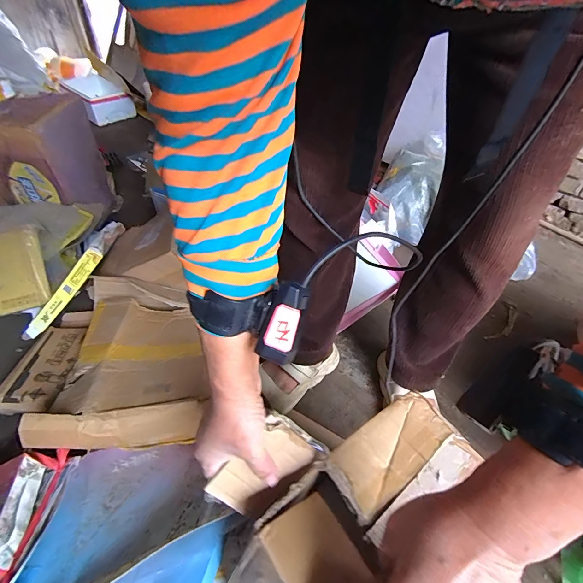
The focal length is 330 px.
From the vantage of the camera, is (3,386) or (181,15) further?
(3,386)

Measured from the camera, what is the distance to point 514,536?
0.204 meters

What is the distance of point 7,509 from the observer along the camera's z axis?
43.1 centimetres

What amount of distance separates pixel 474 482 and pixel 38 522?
53.4 cm

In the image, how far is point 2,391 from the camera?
635 mm

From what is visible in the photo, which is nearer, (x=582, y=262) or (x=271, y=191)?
(x=271, y=191)

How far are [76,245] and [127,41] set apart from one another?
1862mm

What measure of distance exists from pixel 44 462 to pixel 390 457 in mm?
515

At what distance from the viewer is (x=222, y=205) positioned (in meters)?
0.236

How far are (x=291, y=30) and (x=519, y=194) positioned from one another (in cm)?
35.4

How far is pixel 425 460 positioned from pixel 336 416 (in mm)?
316

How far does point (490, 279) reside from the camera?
484 millimetres

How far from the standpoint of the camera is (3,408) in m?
0.623

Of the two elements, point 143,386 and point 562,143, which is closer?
point 562,143

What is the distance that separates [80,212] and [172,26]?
0.949 meters

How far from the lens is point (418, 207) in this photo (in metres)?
1.049

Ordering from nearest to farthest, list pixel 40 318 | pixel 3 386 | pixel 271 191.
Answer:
pixel 271 191
pixel 3 386
pixel 40 318

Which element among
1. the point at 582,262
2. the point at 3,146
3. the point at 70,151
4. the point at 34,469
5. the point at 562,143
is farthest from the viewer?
the point at 582,262

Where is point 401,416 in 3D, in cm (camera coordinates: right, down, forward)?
(14.5, 16.5, 43.1)

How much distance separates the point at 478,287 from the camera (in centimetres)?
49.4

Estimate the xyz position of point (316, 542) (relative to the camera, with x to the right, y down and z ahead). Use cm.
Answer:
(2.3, 23.0, 29.9)

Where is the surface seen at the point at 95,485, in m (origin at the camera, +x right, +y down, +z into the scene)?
(-0.306, 0.303, 0.512)

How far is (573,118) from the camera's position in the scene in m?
0.365
